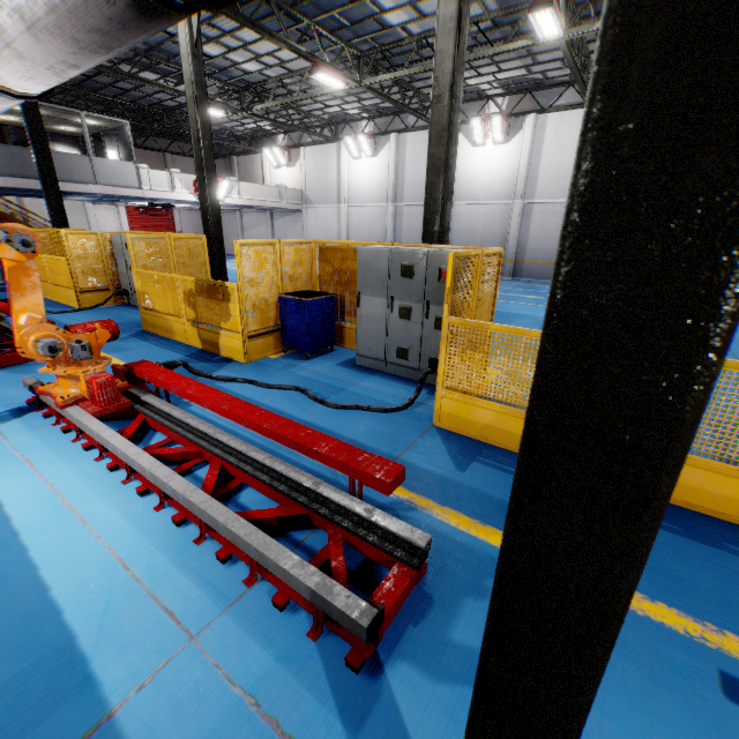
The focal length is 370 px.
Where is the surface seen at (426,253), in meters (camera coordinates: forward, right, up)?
(5.73, 0.89, 1.80)

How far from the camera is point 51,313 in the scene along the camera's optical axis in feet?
34.6

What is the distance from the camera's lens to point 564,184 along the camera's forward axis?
18.5 m

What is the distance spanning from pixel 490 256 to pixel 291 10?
41.5ft

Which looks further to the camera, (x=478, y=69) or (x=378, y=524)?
(x=478, y=69)

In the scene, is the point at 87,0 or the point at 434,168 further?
the point at 434,168

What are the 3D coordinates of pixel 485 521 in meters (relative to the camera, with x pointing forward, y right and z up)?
(3.37, 1.06, -1.39)

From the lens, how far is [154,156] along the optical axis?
97.9 feet

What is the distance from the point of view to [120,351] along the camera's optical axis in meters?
7.63

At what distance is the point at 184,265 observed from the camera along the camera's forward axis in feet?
32.0

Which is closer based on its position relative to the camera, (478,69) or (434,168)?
(434,168)

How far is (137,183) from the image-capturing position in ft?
62.6

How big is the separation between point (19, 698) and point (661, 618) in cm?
399

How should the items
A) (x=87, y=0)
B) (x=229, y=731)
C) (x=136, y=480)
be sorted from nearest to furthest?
(x=87, y=0) → (x=229, y=731) → (x=136, y=480)

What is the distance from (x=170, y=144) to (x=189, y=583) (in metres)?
37.6

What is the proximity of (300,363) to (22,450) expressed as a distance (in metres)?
4.12

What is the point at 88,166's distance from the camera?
56.7ft

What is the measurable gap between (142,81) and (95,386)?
1766 cm

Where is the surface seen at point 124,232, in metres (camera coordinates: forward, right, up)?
(11.92, -7.92, 4.41)

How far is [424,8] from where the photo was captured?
11.9 metres

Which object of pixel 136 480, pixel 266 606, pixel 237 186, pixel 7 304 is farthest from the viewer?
pixel 237 186

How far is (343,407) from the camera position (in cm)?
538

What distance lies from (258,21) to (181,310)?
11.8 metres
